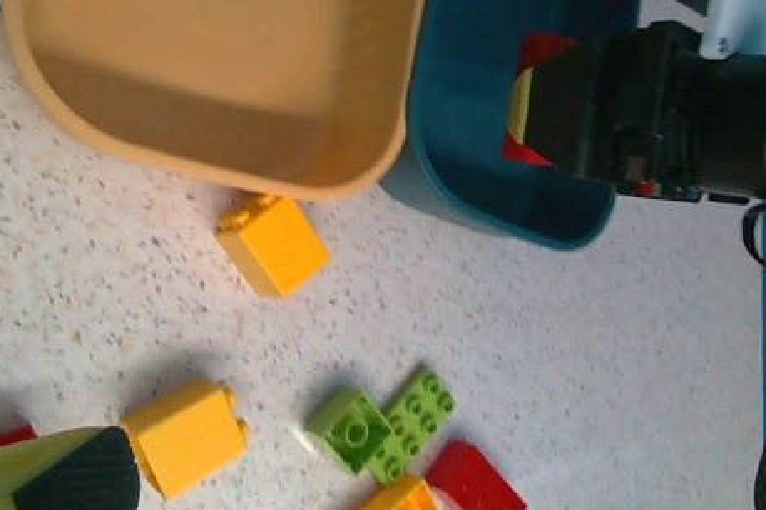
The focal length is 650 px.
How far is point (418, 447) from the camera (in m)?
0.366
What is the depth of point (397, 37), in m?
0.319
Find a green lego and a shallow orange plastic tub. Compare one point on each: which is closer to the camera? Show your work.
Green lego: at (423, 402), depth ≈ 37.3 cm
Shallow orange plastic tub: at (211, 4), depth ≈ 31.4 cm
Depths: 31.4 < 37.3
Closer: shallow orange plastic tub
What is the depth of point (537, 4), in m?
0.458
